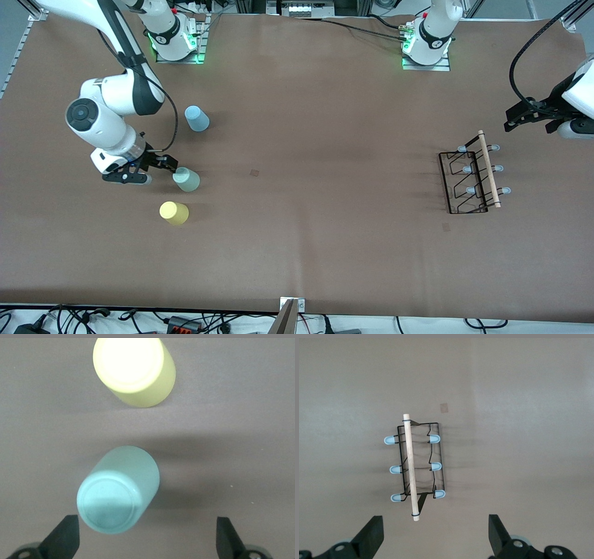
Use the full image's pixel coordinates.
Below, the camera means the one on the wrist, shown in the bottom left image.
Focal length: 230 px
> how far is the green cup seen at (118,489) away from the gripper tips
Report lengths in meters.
From the fingertips, the distance to the green cup seen at (118,489) comes to 0.042 m.
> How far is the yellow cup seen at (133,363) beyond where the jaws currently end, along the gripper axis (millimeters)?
Moving straight along its axis, the tool tip reaches the level of the yellow cup seen at (133,363) after 32 mm.
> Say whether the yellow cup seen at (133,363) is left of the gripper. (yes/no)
yes
